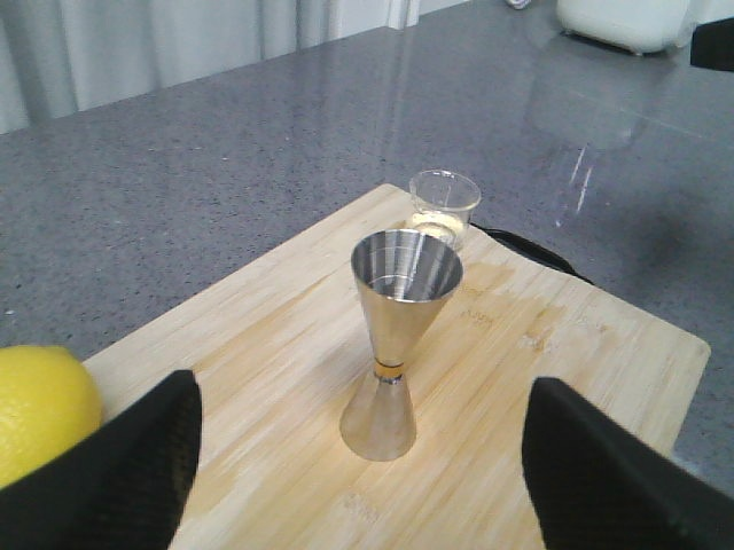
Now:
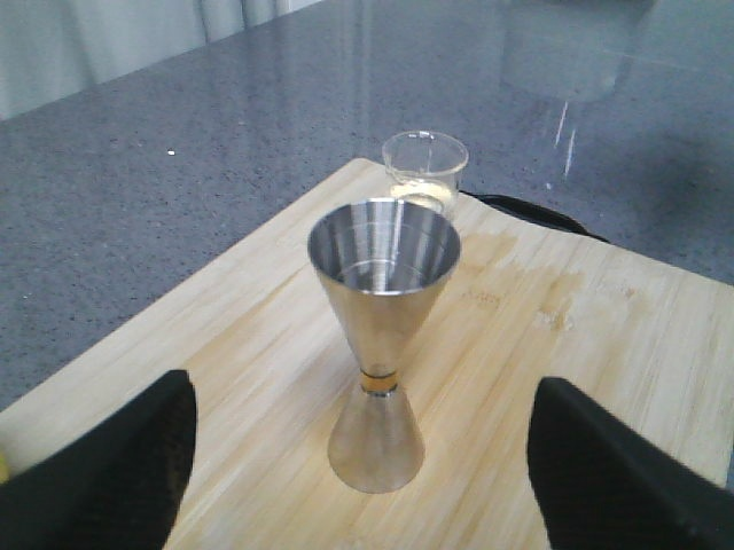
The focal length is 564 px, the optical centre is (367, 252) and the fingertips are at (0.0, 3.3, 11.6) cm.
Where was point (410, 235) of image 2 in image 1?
[426, 260]
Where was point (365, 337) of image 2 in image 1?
[383, 332]
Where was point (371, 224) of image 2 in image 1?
[398, 247]
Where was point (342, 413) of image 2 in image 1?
[354, 394]
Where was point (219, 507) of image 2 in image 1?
[252, 454]
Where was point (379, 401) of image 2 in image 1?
[386, 386]
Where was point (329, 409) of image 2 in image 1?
[344, 391]
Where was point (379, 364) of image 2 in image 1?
[390, 356]
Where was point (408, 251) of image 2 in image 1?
[423, 272]
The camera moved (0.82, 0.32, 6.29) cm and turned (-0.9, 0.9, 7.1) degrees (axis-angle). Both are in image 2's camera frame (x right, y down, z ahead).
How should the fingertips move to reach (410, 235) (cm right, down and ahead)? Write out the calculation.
Same point in image 1: (426, 260)
Lens distortion: small
Corrected for the turn = (426, 260) rotated by (0.9, -0.9, -7.1) degrees = (417, 244)
Disparity in y = 244 - 235 = 9 px, too small to triangulate
Depth ≈ 19.1 cm
Right of the camera = (x - centre x) * depth / focal length = (410 - 367) * 19.1 / 564 = 1.5 cm
Down from the camera = (y - centre y) * depth / focal length = (235 - 252) * 19.1 / 564 = -0.6 cm
From the fingertips = (right, down, depth) - fingertips = (1.5, -0.6, 19.1) - (0.0, 3.3, 11.6) = (1.5, -3.9, 7.5) cm
Between the fingers? no
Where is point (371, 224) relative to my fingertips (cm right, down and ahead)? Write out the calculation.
Same point in image 1: (398, 247)
Lens distortion: small
Corrected for the turn = (398, 247) rotated by (0.9, -0.9, -7.1) degrees = (388, 235)
Disparity in x = 388 - 371 = 17 px
Pixels from centre = 388 - 367 = 21 px
Depth = (focal length * move right - pixels from centre * move ahead) / disparity = (564 * 0.82 - 21 * 6.29) / 17 = (462.48 - 132.09) / 17 = 330.39 / 17 = 19.4 cm
Right of the camera = (x - centre x) * depth / focal length = (371 - 367) * 19.4 / 564 = 0.1 cm
Down from the camera = (y - centre y) * depth / focal length = (224 - 252) * 19.4 / 564 = -1.0 cm
From the fingertips = (right, down, depth) - fingertips = (0.1, -1.0, 19.4) - (0.0, 3.3, 11.6) = (0.1, -4.3, 7.8) cm
Between the fingers? no
